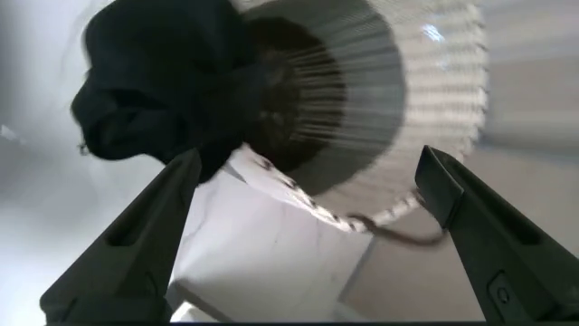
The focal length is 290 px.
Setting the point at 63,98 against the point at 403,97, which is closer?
the point at 63,98

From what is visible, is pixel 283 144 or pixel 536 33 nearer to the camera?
pixel 283 144

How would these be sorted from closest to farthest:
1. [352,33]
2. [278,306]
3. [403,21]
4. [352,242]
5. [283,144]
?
[403,21], [352,33], [283,144], [278,306], [352,242]

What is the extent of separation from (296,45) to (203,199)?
1.340 ft

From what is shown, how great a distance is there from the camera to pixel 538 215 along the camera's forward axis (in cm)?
88.4

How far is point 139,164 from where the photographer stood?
23.69 inches

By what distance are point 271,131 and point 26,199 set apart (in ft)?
1.604

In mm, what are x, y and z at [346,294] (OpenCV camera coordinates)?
(210, 463, 1002)

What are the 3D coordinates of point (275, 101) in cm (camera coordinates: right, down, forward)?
(-2.6, -14.4, 71.3)

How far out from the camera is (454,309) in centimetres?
83.2

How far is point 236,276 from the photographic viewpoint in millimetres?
773

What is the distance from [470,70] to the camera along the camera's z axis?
0.489 m

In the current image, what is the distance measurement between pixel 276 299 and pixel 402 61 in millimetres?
723

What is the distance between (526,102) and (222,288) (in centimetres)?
135.4

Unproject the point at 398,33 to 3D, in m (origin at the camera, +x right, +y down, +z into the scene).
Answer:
(0.198, -0.223, 0.511)

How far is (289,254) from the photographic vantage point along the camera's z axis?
86.5 centimetres

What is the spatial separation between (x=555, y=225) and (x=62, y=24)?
1.303m

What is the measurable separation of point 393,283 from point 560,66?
0.943 meters

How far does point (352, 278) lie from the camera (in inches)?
40.39

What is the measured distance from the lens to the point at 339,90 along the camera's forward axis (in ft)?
2.264

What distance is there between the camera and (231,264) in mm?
758

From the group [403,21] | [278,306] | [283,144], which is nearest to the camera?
[403,21]

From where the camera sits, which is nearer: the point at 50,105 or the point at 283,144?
the point at 50,105
